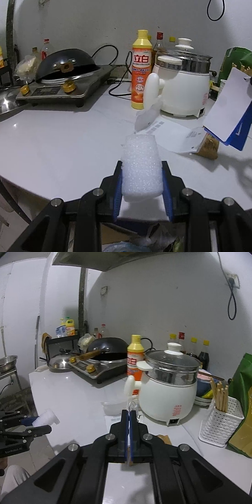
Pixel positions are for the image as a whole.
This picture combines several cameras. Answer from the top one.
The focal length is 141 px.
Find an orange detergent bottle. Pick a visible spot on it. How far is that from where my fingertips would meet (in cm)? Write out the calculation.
Where the fingertips would meet: pixel (140, 165), depth: about 13.1 cm
Orange detergent bottle: pixel (141, 71), depth: about 35.9 cm
Ahead = object depth - fingertip depth = 35.9 - 13.1 = 22.8 cm
Right of the fingertips: about 0.2 cm
Down from the fingertips: about -19.0 cm
Straight-line distance = sqrt(ahead^2 + right^2 + down^2) = sqrt(22.8^2 + 0.2^2 + (-19.0)^2) = 29.7 cm
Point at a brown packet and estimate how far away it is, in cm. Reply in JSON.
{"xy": [208, 148], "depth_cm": 26.7}
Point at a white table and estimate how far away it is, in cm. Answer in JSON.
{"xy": [51, 147], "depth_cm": 27.2}
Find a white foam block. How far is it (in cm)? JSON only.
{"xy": [140, 167], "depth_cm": 10.6}
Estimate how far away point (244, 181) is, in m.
0.21
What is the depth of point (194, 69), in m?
0.32
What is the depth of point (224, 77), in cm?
49.4
